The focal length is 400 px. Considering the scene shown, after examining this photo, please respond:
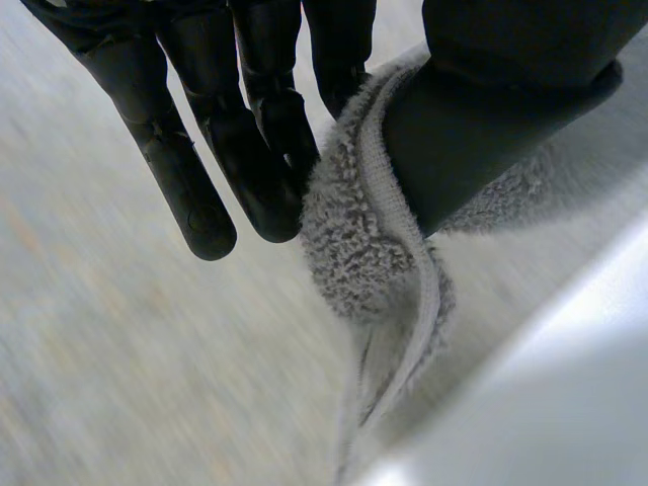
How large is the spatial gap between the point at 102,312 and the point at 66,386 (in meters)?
0.108

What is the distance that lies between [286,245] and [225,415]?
267 millimetres

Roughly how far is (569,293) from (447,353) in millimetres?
250

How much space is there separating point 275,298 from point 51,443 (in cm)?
35.7

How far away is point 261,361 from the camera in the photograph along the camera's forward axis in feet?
1.950

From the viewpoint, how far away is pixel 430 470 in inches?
20.12

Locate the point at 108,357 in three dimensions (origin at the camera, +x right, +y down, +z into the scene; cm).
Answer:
(-30.7, 15.9, 56.1)

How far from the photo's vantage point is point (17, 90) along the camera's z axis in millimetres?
613

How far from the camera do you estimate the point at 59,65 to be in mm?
631

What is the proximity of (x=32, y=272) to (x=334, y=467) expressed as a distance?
522 mm

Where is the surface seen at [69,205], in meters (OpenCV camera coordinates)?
(-0.384, -0.062, 0.593)

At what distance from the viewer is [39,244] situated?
0.576 meters

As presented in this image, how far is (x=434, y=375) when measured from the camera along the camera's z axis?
25.02 inches

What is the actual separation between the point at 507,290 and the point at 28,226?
76.6 centimetres

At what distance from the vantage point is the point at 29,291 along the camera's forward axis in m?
0.562

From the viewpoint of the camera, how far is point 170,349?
1.892 ft

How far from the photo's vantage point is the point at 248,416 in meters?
0.577

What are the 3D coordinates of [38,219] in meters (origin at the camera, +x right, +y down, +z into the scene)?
(-0.422, -0.040, 0.582)
